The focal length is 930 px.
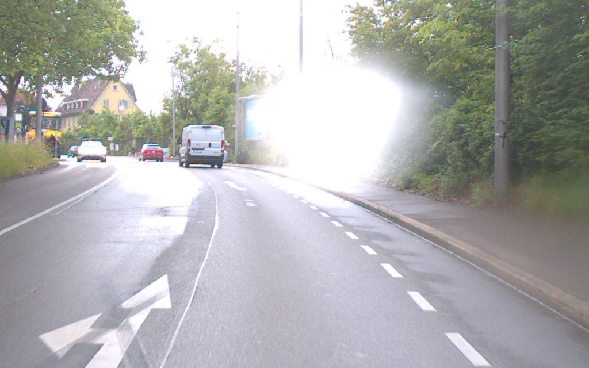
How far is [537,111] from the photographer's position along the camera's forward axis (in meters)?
17.0

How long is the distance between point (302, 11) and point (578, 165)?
31033 millimetres

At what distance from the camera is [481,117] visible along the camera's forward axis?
67.4 feet

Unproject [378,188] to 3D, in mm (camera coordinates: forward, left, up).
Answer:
(24910, -2252, -125)

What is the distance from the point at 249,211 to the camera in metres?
18.5

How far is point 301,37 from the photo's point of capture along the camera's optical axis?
44.9 m

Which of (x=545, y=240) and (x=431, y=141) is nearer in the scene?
(x=545, y=240)

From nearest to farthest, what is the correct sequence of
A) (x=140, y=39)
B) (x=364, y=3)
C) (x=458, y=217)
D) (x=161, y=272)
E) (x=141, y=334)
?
(x=141, y=334) → (x=161, y=272) → (x=458, y=217) → (x=364, y=3) → (x=140, y=39)

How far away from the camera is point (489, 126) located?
1990 cm

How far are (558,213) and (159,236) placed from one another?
6.24 metres

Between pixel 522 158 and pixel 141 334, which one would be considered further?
pixel 522 158

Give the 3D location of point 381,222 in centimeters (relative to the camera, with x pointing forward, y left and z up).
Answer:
(1669, -155, -65)

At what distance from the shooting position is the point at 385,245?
1336 cm

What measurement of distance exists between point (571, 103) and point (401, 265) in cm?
609

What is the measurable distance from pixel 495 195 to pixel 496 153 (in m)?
1.58

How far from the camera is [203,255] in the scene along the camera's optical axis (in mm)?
11533

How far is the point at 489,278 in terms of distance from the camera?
34.3ft

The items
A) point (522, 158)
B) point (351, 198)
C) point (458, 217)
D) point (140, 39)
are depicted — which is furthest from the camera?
point (140, 39)

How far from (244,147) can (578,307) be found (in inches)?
2281

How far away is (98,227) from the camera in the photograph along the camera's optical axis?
1474cm

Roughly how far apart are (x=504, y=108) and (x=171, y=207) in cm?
692

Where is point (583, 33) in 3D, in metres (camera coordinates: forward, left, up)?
(16.47, -5.12, 2.54)

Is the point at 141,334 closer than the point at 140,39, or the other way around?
the point at 141,334
